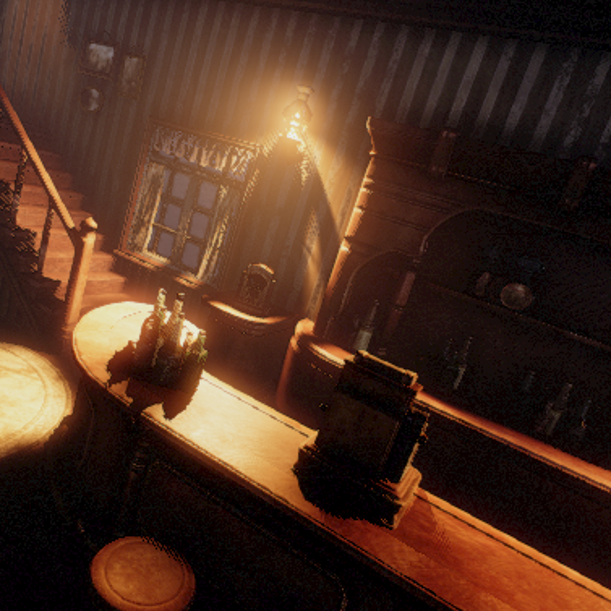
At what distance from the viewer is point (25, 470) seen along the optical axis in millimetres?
3140

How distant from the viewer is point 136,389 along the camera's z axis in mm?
2585

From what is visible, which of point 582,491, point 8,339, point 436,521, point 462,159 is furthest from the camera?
point 8,339

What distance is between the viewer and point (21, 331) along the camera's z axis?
5028 millimetres

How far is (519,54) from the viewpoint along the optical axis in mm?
4345

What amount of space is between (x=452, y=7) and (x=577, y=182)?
1838mm

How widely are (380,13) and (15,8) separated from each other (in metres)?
5.14

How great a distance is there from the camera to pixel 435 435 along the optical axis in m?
3.98

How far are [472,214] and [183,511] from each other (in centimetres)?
334

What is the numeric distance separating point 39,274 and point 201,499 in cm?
357

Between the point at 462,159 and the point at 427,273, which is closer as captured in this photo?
the point at 462,159

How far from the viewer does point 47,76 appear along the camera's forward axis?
6.42 metres

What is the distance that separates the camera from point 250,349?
183 inches

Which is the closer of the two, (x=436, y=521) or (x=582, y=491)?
(x=436, y=521)

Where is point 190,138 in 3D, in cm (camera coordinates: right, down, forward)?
(-127, -182, 555)

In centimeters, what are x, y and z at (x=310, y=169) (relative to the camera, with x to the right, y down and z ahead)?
(3, -132, 510)

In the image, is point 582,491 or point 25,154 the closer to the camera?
point 582,491

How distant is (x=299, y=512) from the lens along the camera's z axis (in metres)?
2.09

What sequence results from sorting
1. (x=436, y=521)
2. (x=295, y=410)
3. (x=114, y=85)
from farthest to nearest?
(x=114, y=85)
(x=295, y=410)
(x=436, y=521)

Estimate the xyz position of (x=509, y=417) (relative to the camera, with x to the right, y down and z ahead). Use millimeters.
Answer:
(1529, 857, 4176)

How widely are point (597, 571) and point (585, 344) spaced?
1588 mm

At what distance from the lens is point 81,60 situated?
6.12 metres

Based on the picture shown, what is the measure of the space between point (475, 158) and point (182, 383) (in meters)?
2.79
